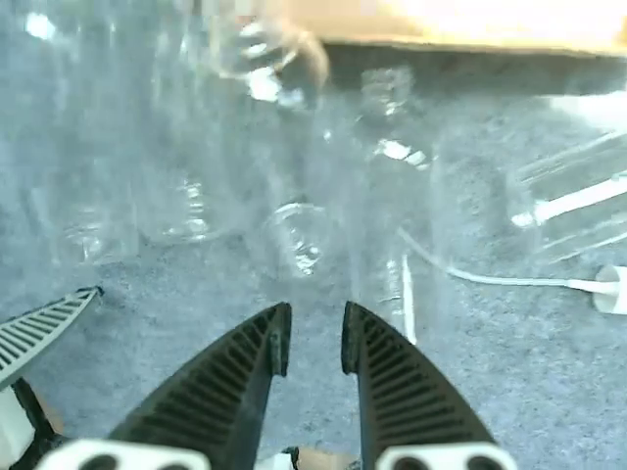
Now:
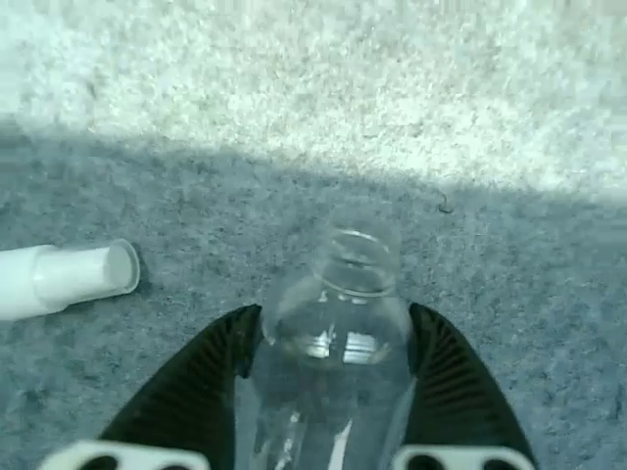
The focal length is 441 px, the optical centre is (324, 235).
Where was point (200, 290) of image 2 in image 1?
out of view
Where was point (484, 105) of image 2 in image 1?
out of view
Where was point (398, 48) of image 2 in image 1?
out of view
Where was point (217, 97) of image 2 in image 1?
out of view
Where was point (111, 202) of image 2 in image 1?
out of view
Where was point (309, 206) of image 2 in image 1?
out of view
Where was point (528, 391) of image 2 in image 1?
out of view
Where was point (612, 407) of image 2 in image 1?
out of view
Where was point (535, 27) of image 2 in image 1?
out of view
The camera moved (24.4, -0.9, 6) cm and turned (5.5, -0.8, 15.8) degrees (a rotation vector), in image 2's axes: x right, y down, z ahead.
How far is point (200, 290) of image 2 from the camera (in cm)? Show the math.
In image 1: out of view, so can't triangulate
Depth by eye ≈ 16.0 cm
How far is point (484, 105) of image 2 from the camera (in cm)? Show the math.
In image 1: out of view, so can't triangulate
Depth by eye ≈ 14.9 cm
